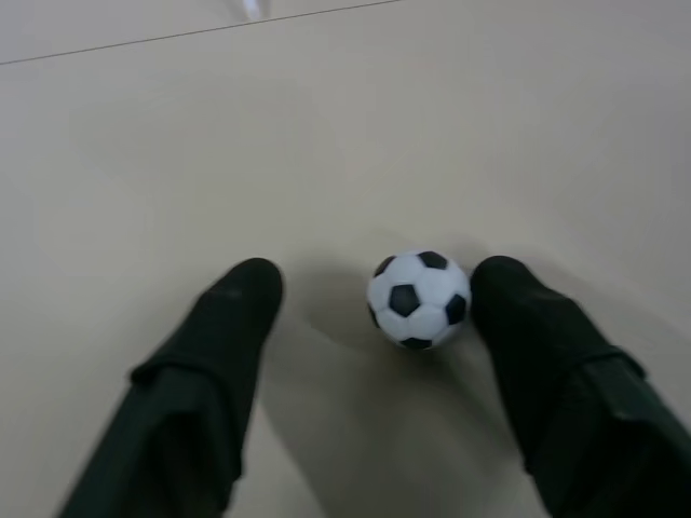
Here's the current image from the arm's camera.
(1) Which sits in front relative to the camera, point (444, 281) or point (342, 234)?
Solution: Point (444, 281), it seems.
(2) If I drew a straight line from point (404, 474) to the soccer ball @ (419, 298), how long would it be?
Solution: It's about 36 millimetres.
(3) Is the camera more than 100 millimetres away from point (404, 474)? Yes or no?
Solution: no
